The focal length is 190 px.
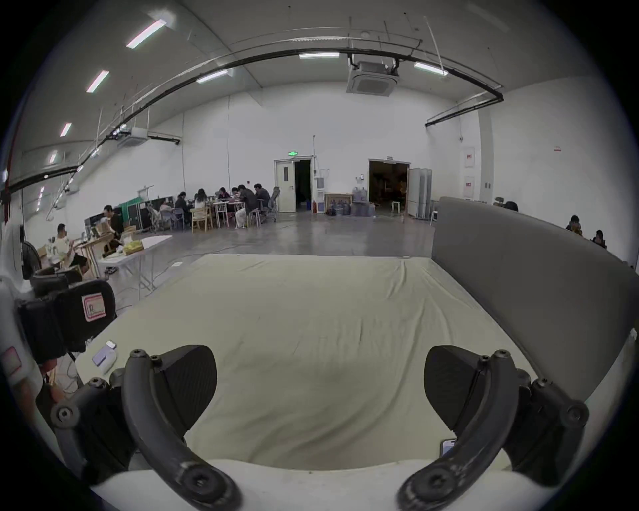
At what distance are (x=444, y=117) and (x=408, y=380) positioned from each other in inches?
292.03

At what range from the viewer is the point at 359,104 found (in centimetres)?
548.1

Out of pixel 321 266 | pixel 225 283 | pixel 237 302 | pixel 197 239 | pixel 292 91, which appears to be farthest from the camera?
pixel 292 91

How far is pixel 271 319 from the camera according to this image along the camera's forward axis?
766 millimetres

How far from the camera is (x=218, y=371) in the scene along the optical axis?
49.3 centimetres

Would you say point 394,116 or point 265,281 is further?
point 394,116

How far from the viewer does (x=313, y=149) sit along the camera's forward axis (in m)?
6.272

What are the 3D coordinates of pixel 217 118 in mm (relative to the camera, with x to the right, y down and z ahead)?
(-4250, -5718, 5776)

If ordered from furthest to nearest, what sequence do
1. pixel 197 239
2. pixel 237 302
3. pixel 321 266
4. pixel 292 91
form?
pixel 292 91
pixel 197 239
pixel 321 266
pixel 237 302

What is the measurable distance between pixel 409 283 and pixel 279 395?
0.903 m

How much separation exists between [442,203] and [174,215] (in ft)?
21.968

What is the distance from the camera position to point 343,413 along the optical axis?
0.385 m

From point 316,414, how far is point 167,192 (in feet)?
34.123

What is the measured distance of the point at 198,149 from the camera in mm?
6242

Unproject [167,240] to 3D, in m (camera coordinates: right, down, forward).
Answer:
(-1.244, -0.125, 1.220)

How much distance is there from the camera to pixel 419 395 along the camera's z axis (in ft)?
1.317

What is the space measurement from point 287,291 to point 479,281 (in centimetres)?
105.0

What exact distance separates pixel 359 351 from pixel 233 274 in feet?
3.053

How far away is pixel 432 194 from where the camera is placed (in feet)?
21.348

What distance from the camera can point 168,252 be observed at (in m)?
3.132

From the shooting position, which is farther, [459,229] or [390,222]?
[390,222]

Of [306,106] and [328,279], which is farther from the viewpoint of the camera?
[306,106]

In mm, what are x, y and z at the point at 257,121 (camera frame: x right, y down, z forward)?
(-2382, -5168, 5883)
